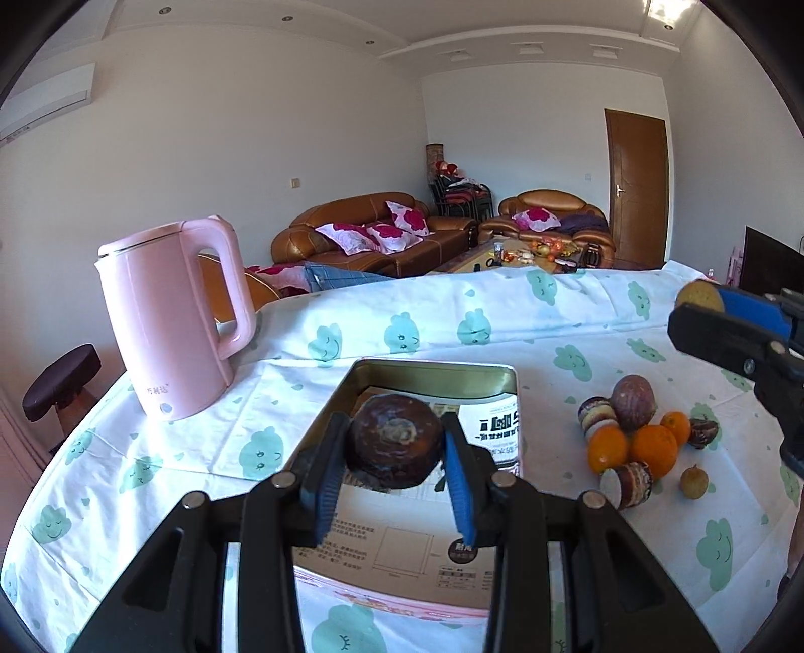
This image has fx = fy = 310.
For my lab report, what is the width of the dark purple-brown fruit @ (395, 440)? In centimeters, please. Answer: 3.3
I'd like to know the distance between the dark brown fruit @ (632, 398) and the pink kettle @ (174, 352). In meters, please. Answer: 0.448
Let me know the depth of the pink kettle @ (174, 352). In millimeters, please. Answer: 275
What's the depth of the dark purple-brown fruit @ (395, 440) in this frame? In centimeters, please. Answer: 10.0
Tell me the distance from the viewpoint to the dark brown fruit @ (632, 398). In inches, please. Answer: 7.8
